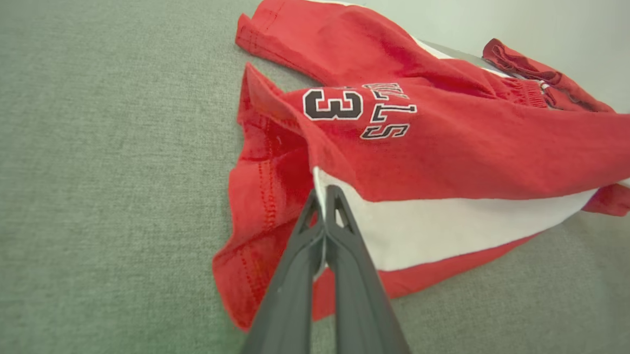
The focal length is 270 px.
i need the depth for the point at (317, 53)
Answer in a sentence. -> Measured from the camera, the point at (317, 53) is 203 millimetres away.
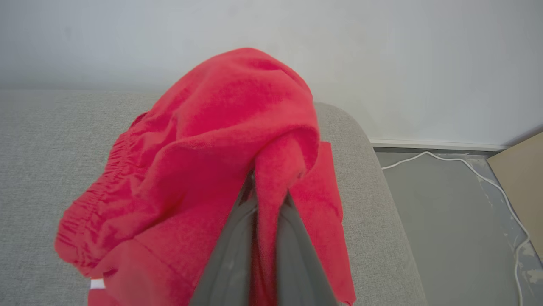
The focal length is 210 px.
i need the depth for the point at (156, 29)
Answer in a sentence. -> Measured from the camera, the point at (156, 29) is 330 millimetres away.
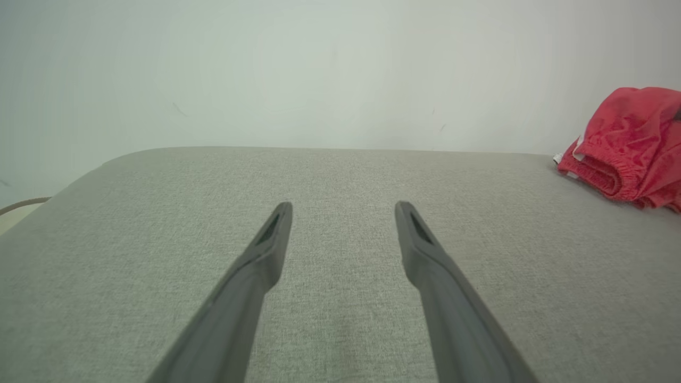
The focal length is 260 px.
i need the depth for the point at (372, 225)
Answer in a sentence. -> Measured from the camera, the point at (372, 225) is 239 millimetres away.
